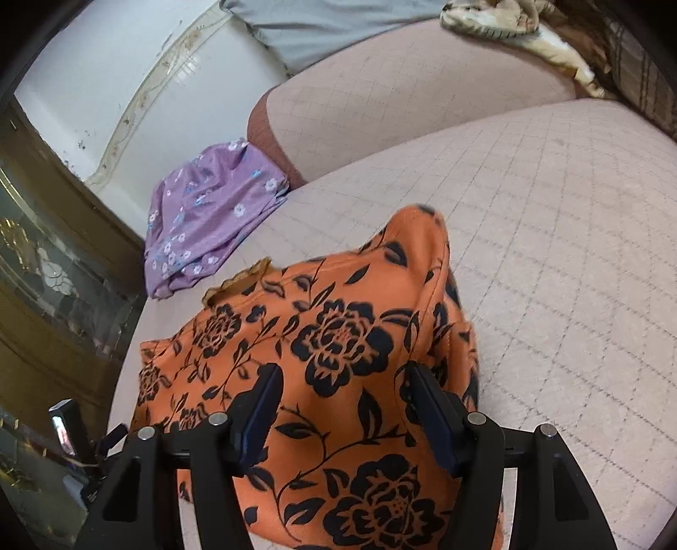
### From where this photo was taken, how far away is the spot at pixel [501, 175]? I need it in mm.
230

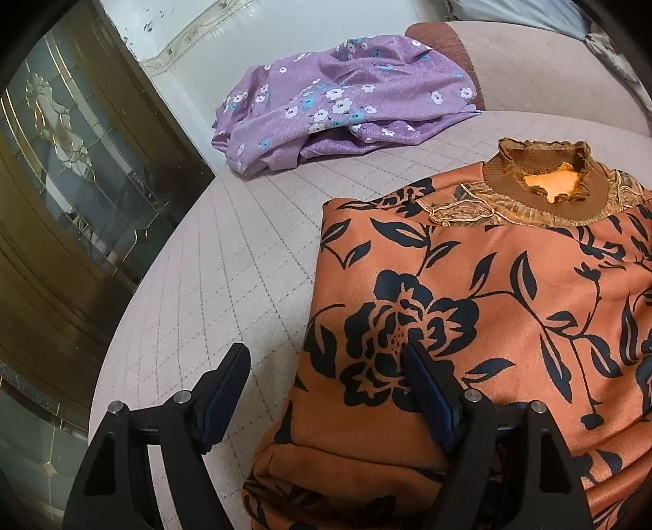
### From where this photo was taken, how far away is the spot at pixel [210, 356]? I need it in mm.
180

